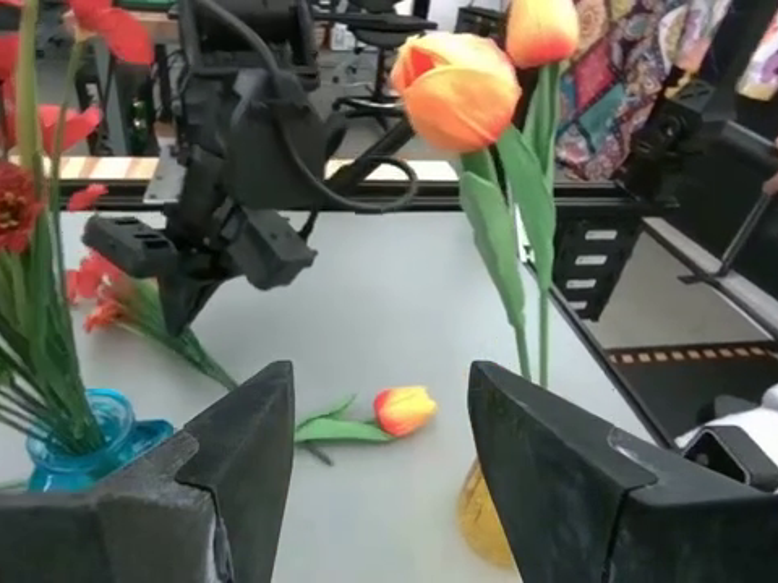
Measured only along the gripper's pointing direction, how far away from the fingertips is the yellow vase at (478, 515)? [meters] approximately 0.168m
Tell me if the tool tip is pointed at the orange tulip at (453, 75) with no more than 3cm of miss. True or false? false
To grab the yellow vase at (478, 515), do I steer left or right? right
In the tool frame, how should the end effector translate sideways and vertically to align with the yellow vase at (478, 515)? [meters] right 0.081m and down 0.188m
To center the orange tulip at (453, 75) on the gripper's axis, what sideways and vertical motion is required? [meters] right 0.024m and up 0.064m
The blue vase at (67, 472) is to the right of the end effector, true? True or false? false
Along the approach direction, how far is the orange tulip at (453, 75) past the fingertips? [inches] approximately 2.6in
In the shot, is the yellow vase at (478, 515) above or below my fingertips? below
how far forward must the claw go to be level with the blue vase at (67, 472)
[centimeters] approximately 9.1cm
